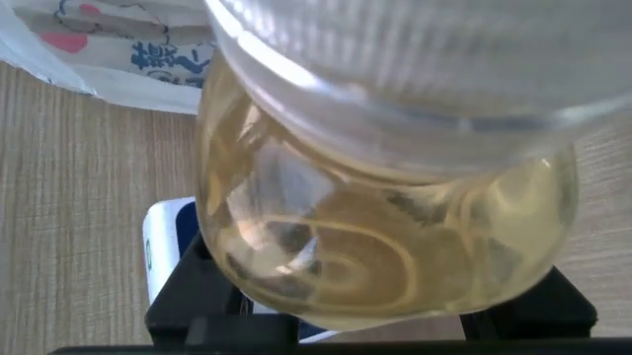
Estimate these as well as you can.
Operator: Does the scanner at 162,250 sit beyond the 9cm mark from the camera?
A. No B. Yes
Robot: B
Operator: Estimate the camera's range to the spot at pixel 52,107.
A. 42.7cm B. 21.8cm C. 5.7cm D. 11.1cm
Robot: B
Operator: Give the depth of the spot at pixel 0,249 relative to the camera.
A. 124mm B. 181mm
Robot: B
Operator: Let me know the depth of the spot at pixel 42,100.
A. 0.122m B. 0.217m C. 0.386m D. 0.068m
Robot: B
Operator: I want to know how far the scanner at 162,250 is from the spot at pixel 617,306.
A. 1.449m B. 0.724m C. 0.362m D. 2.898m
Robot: C
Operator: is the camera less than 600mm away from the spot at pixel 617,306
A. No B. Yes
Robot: B
